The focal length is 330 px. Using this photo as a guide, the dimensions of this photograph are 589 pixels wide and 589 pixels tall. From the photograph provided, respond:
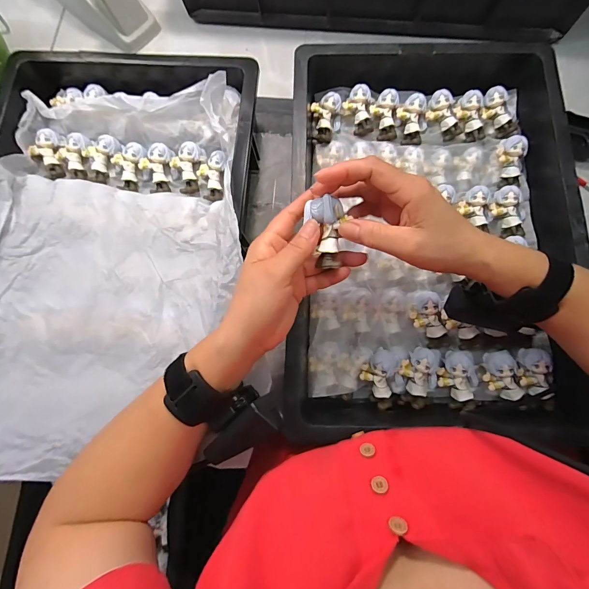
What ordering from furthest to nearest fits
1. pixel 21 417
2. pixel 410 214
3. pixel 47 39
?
pixel 47 39 > pixel 21 417 > pixel 410 214

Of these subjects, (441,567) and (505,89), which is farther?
(505,89)

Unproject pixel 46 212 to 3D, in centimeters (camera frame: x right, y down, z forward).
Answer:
(-27.9, -9.6, 38.3)

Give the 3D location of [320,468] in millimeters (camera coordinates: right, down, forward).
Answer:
(20, 124, 249)

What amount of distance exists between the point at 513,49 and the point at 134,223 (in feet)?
1.609

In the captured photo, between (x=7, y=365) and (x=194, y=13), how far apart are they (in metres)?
0.525

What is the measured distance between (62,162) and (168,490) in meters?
0.392

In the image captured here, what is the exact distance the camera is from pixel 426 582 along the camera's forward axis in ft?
0.634

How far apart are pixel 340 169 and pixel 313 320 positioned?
19.2 cm

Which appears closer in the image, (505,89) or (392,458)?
(392,458)

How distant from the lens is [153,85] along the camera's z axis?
41.6 cm

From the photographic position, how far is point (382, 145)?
40.3cm

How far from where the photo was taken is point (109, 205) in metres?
0.382

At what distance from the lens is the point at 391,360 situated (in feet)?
1.156

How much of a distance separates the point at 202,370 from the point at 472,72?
0.476 metres

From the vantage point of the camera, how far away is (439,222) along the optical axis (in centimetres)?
23.3

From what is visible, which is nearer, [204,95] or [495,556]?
[495,556]

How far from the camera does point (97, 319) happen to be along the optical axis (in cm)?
36.5

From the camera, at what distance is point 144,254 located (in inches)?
14.81

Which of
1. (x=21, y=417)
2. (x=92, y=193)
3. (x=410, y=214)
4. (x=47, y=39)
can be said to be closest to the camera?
(x=410, y=214)

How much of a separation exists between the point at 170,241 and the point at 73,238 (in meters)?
0.109

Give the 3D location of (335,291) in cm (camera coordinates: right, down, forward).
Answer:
(5.0, -0.6, 38.3)

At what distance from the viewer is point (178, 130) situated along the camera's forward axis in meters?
0.395
